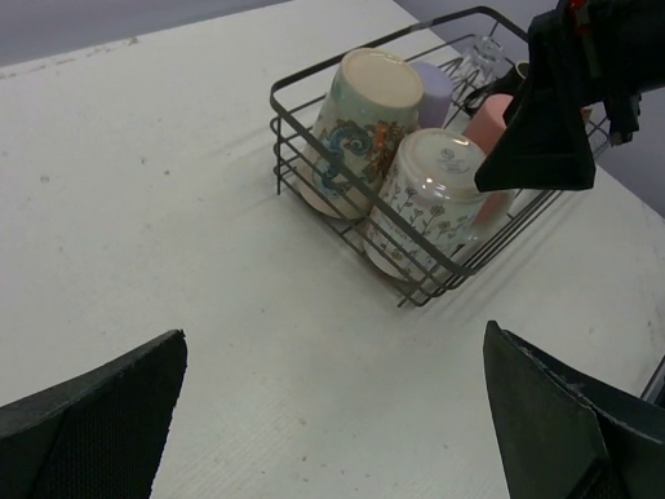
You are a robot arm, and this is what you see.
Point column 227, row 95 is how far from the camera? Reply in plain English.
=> Point column 227, row 95 lies at roughly 61.3 centimeters from the camera.
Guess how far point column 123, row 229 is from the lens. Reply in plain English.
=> Seen from the camera, point column 123, row 229 lies at a depth of 46.8 centimeters.
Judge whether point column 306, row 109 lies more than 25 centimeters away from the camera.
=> Yes.
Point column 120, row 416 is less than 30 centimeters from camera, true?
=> Yes.
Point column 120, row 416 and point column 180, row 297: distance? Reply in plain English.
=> Point column 180, row 297 lies at a distance from point column 120, row 416 of about 34.4 centimeters.
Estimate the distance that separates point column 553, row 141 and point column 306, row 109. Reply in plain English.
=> The distance of point column 553, row 141 from point column 306, row 109 is about 39.0 centimeters.
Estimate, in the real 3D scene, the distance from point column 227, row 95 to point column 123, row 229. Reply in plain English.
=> Point column 227, row 95 and point column 123, row 229 are 22.9 centimeters apart.
